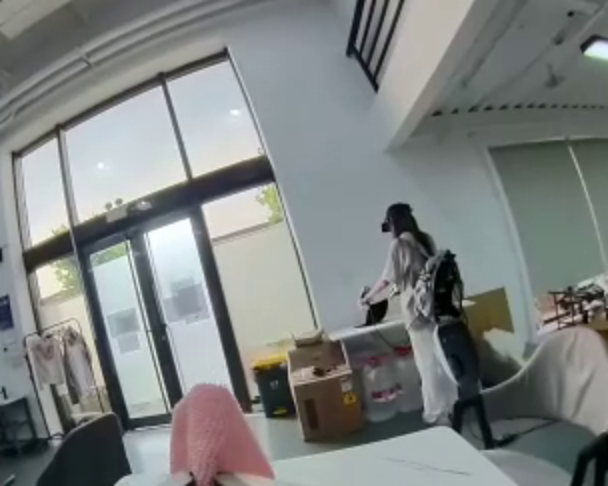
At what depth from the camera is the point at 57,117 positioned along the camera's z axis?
3.212 m

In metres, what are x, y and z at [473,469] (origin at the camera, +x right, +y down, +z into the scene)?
(0.251, 0.278, 0.336)

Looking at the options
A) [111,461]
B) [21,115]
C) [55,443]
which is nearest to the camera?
[111,461]

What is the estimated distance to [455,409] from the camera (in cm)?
85.7

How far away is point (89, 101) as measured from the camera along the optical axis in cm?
330.5

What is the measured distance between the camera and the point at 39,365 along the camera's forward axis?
2.333 metres

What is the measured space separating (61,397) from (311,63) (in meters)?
4.791

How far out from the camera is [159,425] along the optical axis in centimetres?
262.7

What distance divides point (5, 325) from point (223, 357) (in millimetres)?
2810

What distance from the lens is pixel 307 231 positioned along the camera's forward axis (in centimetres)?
296.7

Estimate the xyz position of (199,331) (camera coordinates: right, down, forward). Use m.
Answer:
(-1.073, 0.895, 2.946)

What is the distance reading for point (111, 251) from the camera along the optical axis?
3057mm

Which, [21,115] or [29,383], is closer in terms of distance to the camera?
[29,383]

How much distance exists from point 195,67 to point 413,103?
2.600 meters

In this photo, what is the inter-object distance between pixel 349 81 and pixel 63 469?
3842 millimetres

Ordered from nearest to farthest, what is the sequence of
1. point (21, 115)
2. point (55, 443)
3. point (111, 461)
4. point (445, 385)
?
point (111, 461) < point (445, 385) < point (55, 443) < point (21, 115)

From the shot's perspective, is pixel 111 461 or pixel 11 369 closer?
pixel 111 461

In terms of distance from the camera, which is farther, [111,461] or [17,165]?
[17,165]

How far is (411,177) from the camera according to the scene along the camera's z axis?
3.112m

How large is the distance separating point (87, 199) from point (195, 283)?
177.7cm

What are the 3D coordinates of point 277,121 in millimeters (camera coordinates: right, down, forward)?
(-233, -1253, 3200)

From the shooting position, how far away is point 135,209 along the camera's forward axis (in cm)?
311.7

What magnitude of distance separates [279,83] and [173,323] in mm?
2819
